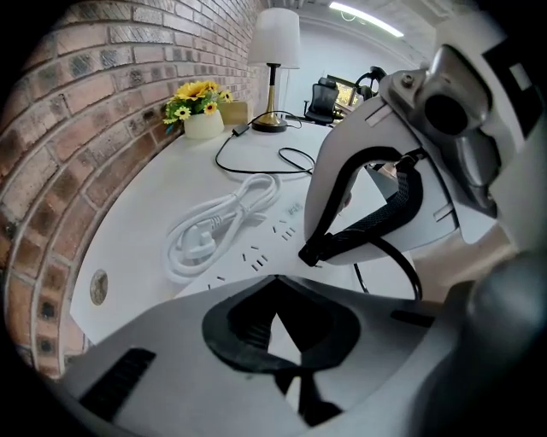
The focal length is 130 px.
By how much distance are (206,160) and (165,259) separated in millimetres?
239

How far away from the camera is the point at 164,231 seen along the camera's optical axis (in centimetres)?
15.3

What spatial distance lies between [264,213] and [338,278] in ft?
0.404

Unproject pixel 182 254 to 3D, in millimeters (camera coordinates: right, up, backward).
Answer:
(-87, -39, -104)

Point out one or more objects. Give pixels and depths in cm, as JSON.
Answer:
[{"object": "long white plastic power strip", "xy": [264, 241], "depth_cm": 12.6}]

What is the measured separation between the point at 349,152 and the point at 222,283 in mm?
136

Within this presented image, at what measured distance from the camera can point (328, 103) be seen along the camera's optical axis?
6.243 ft

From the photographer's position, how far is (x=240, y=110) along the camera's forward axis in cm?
38.6

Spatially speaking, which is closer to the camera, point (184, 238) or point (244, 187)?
point (184, 238)

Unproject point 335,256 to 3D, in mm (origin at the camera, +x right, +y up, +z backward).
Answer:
(48, -34, -92)

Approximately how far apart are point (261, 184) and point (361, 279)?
0.673 feet

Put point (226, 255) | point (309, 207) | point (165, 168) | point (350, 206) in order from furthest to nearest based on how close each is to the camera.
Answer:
1. point (165, 168)
2. point (350, 206)
3. point (226, 255)
4. point (309, 207)

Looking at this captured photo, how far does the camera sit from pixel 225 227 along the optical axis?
0.148 m

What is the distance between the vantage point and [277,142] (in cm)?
34.3

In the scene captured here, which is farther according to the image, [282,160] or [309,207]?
[282,160]

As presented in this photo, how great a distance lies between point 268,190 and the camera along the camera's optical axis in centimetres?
20.2

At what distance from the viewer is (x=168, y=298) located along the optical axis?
10.5cm

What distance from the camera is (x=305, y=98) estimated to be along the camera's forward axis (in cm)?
242.4
